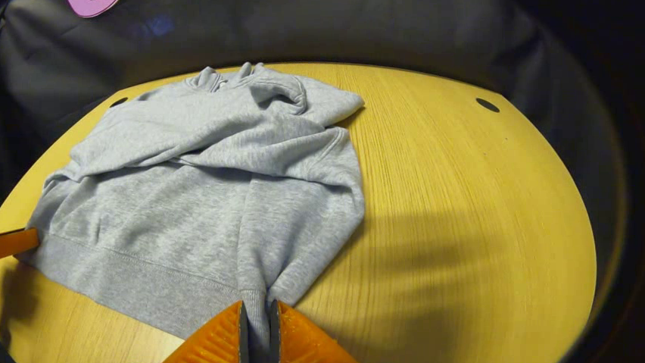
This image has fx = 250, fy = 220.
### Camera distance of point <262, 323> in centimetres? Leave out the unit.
11.2

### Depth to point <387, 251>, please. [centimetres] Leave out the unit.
16.5

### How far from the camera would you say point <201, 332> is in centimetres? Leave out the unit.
8.4

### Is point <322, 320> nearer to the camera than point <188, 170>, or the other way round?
point <322, 320>

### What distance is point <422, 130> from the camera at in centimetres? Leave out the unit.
29.9

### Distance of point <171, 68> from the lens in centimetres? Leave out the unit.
48.2

